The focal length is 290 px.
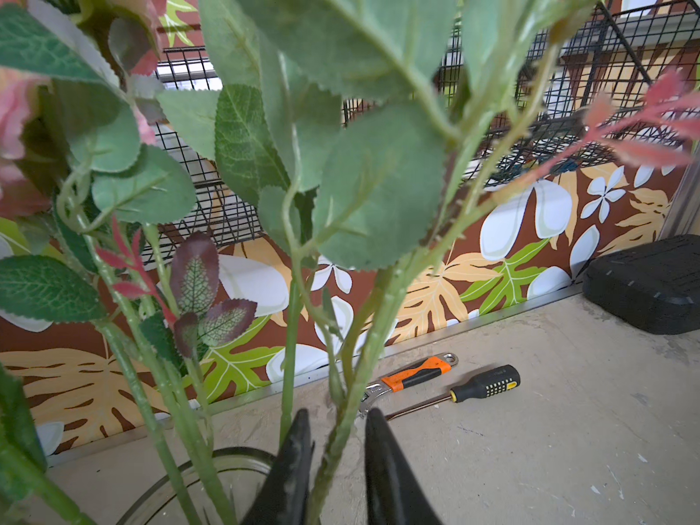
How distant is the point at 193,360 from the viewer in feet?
0.425

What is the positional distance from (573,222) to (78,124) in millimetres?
669

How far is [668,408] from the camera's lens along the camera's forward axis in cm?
37.7

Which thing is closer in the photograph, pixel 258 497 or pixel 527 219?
pixel 258 497

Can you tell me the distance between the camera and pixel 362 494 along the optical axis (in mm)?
319

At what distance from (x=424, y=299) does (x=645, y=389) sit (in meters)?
0.296

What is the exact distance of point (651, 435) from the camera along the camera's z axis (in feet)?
1.157

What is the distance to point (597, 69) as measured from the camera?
1.331 ft

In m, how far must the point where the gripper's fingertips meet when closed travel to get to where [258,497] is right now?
0.038

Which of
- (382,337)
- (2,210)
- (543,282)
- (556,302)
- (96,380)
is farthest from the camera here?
(543,282)

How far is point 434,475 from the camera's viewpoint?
1.086 ft

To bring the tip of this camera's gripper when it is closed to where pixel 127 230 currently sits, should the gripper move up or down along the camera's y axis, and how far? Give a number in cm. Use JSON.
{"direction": "up", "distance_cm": 6.2}

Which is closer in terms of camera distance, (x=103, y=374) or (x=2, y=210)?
(x=2, y=210)

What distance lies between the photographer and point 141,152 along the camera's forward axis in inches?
3.74

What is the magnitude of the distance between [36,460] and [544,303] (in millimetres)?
679

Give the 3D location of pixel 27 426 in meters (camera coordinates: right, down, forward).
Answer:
(-0.120, 0.057, 0.105)

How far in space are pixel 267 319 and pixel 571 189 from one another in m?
0.538

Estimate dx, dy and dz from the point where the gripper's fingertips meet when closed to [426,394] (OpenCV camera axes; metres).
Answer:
(0.109, 0.121, 0.316)

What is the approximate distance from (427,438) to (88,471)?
1.399ft

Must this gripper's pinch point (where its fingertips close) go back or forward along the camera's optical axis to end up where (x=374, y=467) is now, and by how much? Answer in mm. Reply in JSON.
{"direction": "back", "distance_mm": 22}

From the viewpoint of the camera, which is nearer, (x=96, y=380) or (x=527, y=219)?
(x=96, y=380)

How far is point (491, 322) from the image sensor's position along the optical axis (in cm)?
53.5

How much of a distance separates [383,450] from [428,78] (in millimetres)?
79

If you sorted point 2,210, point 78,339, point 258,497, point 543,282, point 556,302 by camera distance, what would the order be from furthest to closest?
point 543,282 > point 556,302 > point 78,339 > point 2,210 > point 258,497

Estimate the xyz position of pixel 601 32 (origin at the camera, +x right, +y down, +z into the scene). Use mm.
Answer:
(301, -259, 362)

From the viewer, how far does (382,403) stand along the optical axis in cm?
40.6

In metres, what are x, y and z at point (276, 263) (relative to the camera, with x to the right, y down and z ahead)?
(-0.099, 0.001, 0.391)
